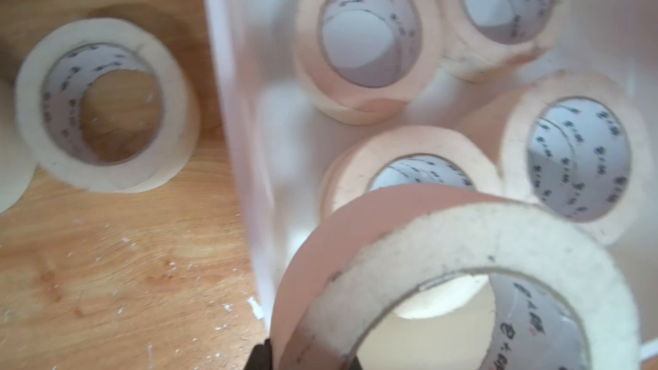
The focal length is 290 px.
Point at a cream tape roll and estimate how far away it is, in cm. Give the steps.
Pixel: (89, 48)
Opposite edges: (36, 156), (176, 62)
Size in the image = sqrt((176 - 36)^2 + (156 - 62)^2) = 169 px
Actual size: about 11.4 cm
Distance from the camera = focal length * actual size / size in the image = 290 * 11.4 / 169 = 19.6 cm
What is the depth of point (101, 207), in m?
0.234
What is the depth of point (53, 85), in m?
0.207
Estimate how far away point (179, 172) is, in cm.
24.0
